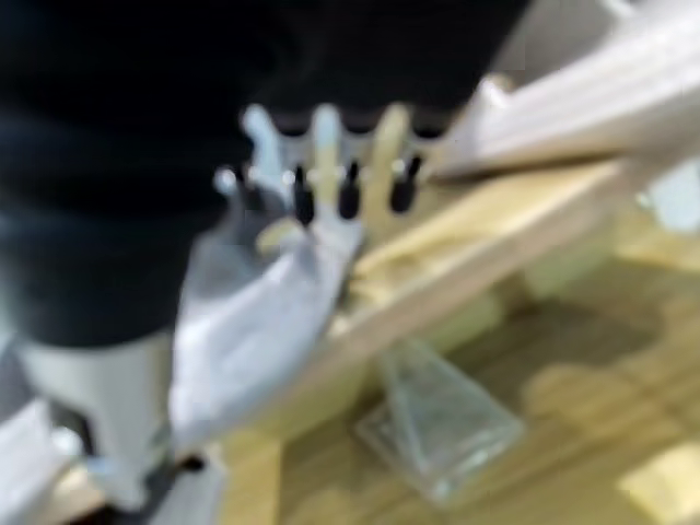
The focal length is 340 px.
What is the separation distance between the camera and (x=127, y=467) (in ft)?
0.321

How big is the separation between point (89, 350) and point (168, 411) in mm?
42

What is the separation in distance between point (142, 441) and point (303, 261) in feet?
0.362

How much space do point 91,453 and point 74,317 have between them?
0.147ft

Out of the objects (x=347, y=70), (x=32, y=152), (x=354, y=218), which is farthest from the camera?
(x=354, y=218)

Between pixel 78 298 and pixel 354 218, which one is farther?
pixel 354 218

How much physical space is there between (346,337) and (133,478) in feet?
0.346

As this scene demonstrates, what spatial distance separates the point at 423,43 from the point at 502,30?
1.6 centimetres

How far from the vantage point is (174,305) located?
0.078m

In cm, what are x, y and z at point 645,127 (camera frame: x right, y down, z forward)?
(13.3, -6.5, 14.6)

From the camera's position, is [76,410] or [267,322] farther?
[267,322]

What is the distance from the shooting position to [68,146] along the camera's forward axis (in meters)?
0.050

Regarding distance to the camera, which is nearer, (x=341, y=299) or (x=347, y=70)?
(x=347, y=70)

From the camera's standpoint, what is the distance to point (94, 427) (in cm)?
8.5

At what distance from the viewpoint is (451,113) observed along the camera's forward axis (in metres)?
0.088

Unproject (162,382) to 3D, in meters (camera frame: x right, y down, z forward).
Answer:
(-0.044, 0.027, 0.090)

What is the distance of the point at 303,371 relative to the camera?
18.6 cm

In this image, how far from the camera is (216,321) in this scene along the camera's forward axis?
0.172 metres

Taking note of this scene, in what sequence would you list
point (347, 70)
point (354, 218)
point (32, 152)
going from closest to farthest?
point (32, 152) → point (347, 70) → point (354, 218)

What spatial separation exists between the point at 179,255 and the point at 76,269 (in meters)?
0.017

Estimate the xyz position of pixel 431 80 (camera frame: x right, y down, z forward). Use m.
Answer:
(0.022, -0.044, 0.077)

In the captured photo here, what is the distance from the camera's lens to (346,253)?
0.192 m

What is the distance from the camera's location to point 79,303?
0.067m
